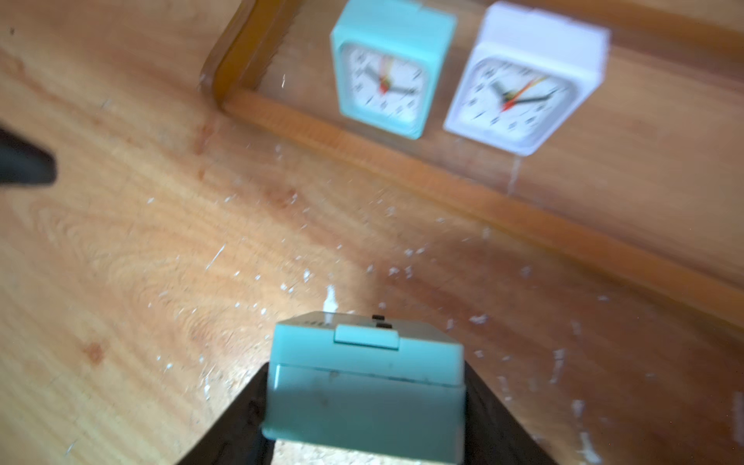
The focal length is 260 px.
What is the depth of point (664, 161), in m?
0.19
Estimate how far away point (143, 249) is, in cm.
20.4
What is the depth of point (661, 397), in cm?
16.0
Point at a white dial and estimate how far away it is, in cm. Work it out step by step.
Position in the image: (386, 80)
Opposite edges: (347, 73), (422, 97)
Span in pixels = sqrt((422 - 347)^2 + (97 - 73)^2) = 79 px
Real span: about 4.7 cm
Distance = focal length * real span / span in pixels = 260 * 4.7 / 79 = 15.5 cm
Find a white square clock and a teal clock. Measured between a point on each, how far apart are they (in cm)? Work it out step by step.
White square clock: pixel (533, 71), depth: about 13.1 cm
Teal clock: pixel (391, 37), depth: about 13.3 cm
Gap in the image plane: about 7.3 cm
Depth gap = 13.3 - 13.1 = 0.2 cm
Straight-line distance = sqrt(gap in the image plane^2 + depth gap^2) = sqrt(7.3^2 + 0.2^2) = 7.3 cm
